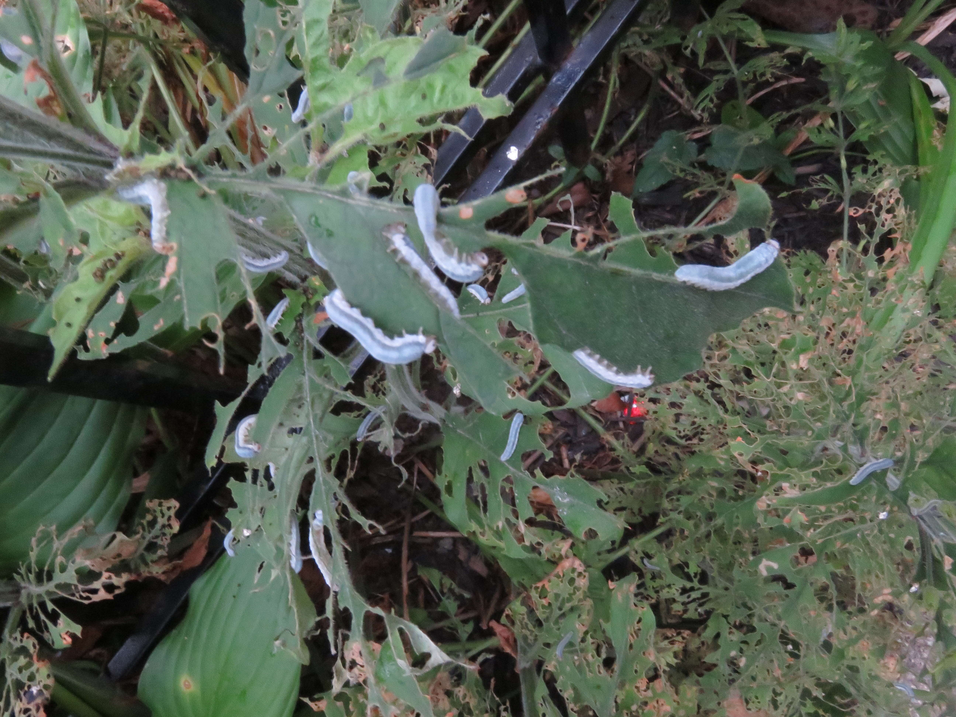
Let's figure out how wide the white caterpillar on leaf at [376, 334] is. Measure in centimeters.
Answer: ~0.5 centimeters
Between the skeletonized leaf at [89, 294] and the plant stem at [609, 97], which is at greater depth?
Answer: the plant stem
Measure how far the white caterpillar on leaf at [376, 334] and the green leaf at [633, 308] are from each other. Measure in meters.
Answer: ~0.050 meters
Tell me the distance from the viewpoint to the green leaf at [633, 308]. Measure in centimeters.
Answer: ~13.6 centimeters
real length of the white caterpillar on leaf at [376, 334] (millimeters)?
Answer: ~20 millimeters
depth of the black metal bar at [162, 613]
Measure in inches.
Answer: ~12.2 inches
